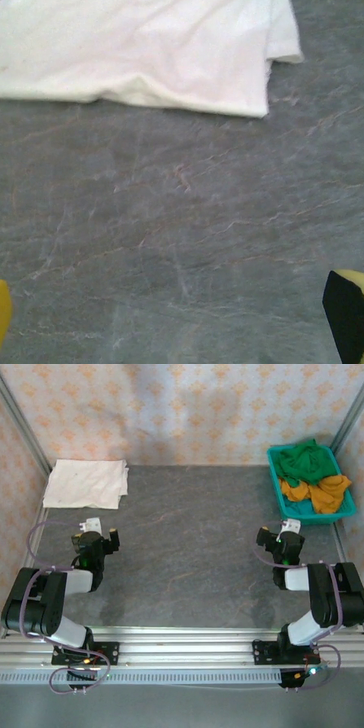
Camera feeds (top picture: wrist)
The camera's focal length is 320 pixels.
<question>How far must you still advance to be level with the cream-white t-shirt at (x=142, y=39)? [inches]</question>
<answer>The cream-white t-shirt at (x=142, y=39): 9.6 inches.</answer>
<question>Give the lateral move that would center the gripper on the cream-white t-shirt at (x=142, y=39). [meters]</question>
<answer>Roughly 0.022 meters left for the cream-white t-shirt at (x=142, y=39).</answer>
